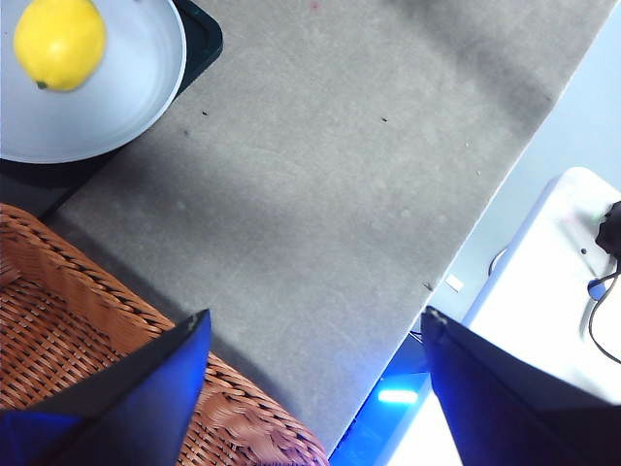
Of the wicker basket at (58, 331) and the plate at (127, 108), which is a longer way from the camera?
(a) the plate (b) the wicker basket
(a)
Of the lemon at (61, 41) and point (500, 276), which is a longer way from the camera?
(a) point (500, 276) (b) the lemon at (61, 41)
(a)
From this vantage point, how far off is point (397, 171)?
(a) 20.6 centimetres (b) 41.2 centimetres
(b)
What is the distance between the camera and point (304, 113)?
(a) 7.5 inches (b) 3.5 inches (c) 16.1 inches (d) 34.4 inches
(c)
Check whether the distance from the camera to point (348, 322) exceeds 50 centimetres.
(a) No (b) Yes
(a)
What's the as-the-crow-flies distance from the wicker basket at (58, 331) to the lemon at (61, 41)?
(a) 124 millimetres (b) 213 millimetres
(b)
